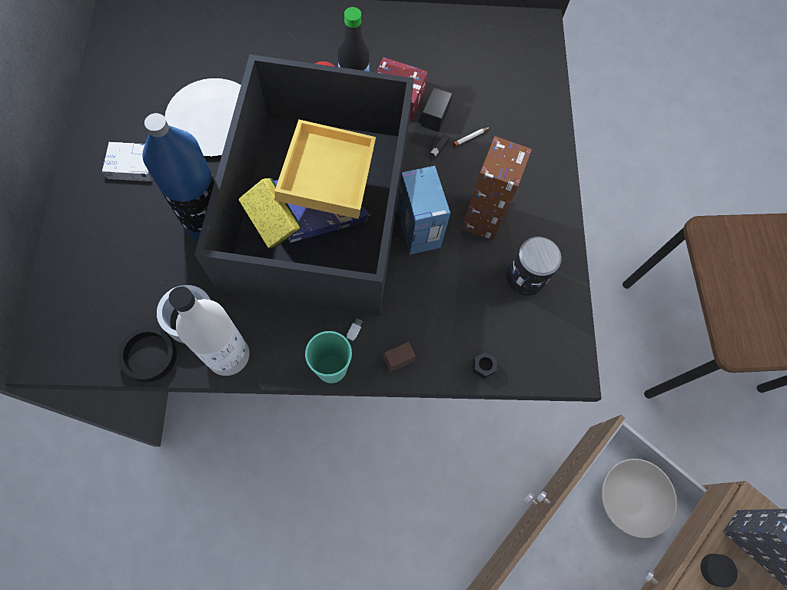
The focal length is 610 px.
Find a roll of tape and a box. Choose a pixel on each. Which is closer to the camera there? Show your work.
Roll of tape: pixel (135, 338), depth ~ 107.5 cm
Box: pixel (436, 109), depth ~ 123.1 cm
Depths: 107.5 < 123.1
Closer to the camera: roll of tape
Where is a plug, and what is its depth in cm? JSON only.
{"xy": [439, 144], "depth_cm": 124.4}
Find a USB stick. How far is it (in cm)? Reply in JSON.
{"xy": [354, 329], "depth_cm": 110.4}
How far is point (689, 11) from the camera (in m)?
2.56
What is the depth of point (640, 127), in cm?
234.3
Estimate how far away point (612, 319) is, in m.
2.07
